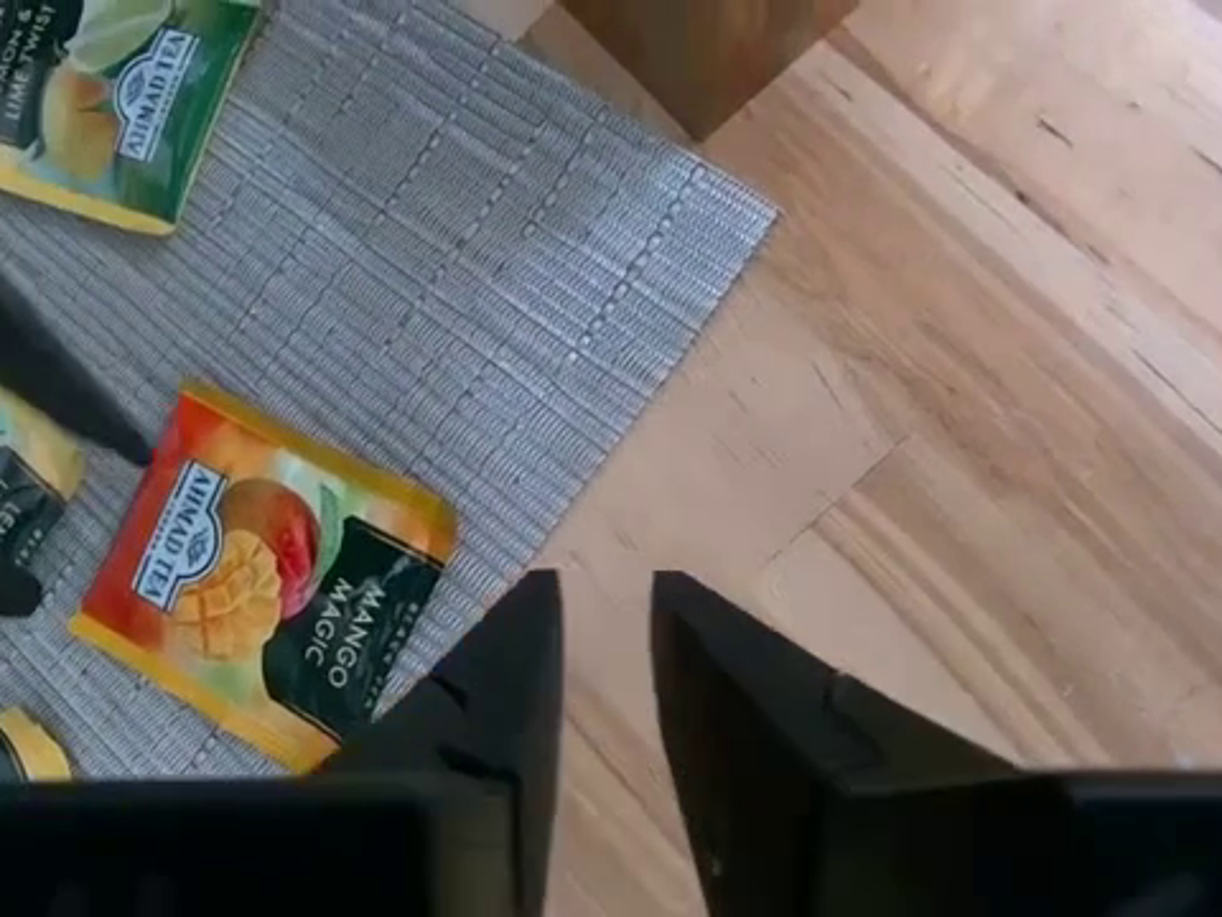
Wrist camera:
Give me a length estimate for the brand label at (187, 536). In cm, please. About 3.2 centimetres.
